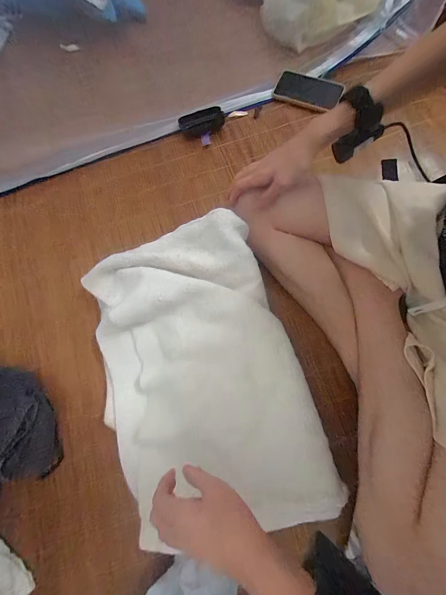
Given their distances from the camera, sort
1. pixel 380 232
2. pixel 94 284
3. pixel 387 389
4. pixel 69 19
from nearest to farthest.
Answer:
pixel 387 389, pixel 380 232, pixel 94 284, pixel 69 19

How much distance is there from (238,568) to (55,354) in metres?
0.449

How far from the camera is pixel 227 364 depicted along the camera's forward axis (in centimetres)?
41.9

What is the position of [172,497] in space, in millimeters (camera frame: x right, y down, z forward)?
(-60, 235, 275)

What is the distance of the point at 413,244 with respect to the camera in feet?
1.276

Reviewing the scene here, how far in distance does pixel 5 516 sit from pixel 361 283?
2.488 ft

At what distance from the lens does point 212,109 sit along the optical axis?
0.567 m

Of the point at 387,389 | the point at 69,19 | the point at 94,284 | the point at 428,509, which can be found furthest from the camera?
the point at 69,19

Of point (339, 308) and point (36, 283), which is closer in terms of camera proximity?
point (339, 308)

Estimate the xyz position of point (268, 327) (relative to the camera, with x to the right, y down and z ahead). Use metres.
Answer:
(0.083, 0.055, 0.426)

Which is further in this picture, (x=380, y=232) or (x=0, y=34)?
(x=0, y=34)

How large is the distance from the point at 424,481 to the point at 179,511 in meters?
0.298

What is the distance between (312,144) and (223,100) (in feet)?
1.220

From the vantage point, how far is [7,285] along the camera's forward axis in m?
0.507

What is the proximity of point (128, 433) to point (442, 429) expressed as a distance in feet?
1.513

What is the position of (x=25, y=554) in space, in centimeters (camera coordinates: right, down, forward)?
(-33.7, 43.9, 40.1)

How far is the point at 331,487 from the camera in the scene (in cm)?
34.1

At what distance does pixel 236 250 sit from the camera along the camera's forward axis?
0.413 meters

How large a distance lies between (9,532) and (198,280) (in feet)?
1.793

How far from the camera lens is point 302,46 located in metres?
0.615

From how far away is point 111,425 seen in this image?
0.409 metres

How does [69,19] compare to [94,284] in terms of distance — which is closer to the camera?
[94,284]

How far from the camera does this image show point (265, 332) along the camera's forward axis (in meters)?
0.426
